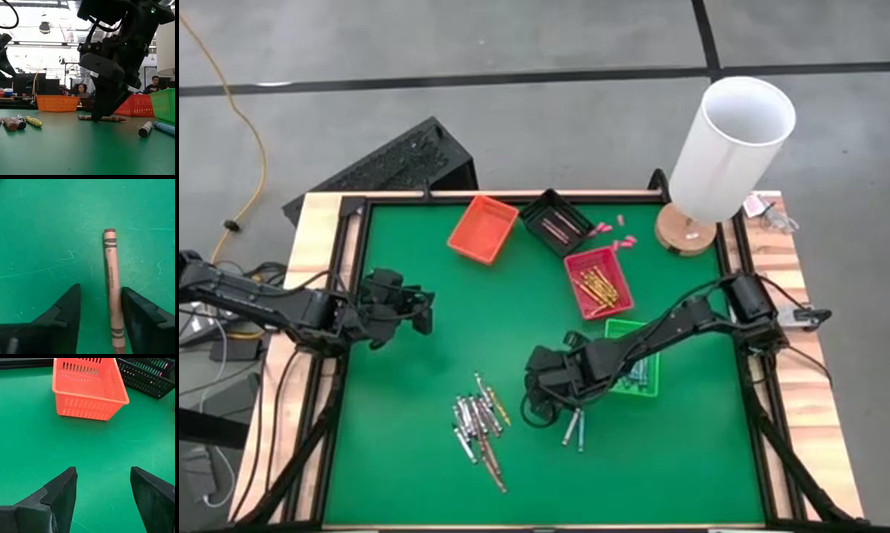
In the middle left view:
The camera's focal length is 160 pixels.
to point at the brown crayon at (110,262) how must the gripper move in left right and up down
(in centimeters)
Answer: Right: 0.5cm; up: 2.2cm.
